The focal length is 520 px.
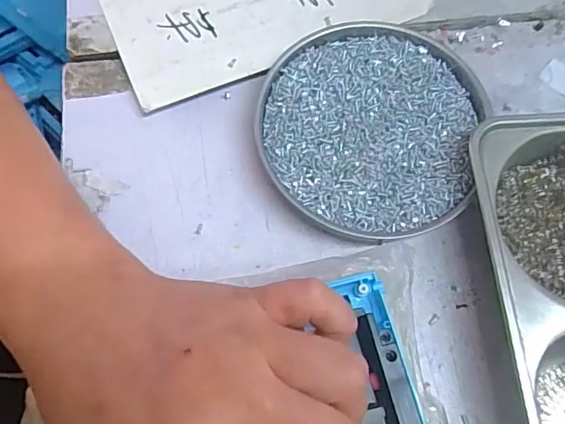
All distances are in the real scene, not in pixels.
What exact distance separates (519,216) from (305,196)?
0.120 meters

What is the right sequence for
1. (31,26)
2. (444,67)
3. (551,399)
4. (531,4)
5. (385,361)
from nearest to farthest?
1. (385,361)
2. (551,399)
3. (444,67)
4. (531,4)
5. (31,26)

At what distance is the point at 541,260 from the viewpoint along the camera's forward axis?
28.3 cm

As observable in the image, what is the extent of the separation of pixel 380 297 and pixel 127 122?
19.1 centimetres

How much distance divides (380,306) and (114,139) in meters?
0.191

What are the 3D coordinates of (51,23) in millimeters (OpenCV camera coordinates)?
(-306, -250, 684)

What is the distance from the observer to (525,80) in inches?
13.24

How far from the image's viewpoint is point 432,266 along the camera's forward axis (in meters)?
0.299

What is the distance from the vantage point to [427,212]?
29.0 cm

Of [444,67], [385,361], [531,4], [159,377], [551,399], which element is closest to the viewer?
[159,377]

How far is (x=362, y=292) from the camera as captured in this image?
0.253 m

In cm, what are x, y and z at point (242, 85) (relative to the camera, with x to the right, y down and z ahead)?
(-2.6, -8.1, 33.2)

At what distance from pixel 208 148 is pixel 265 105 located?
0.147 ft

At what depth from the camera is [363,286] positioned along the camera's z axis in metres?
0.253

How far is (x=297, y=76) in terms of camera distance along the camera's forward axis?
12.41 inches

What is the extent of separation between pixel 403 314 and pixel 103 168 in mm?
194

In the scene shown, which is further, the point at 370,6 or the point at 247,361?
the point at 370,6

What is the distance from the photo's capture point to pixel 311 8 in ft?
1.138

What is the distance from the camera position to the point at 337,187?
300 millimetres

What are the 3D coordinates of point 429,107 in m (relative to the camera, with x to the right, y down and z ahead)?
(0.089, -0.063, 0.312)

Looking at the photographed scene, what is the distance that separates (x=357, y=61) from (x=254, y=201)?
0.110 metres

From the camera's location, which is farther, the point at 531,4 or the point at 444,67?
the point at 531,4

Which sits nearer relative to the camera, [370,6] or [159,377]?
[159,377]
